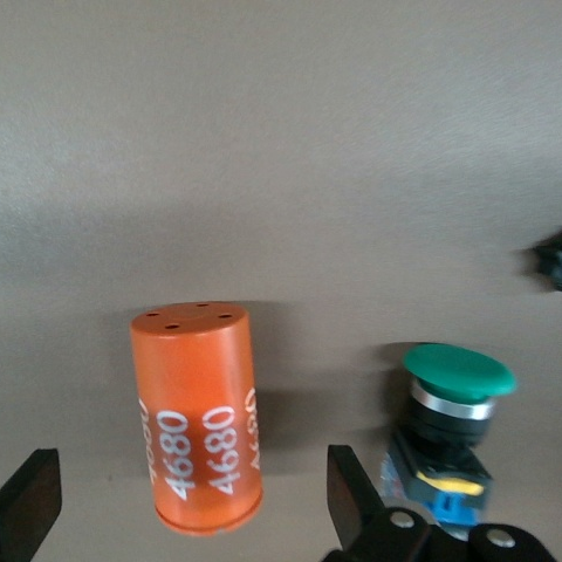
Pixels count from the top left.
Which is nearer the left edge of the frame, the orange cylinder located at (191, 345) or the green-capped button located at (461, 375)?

the orange cylinder

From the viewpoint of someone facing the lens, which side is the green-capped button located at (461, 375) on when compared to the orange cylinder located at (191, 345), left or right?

left

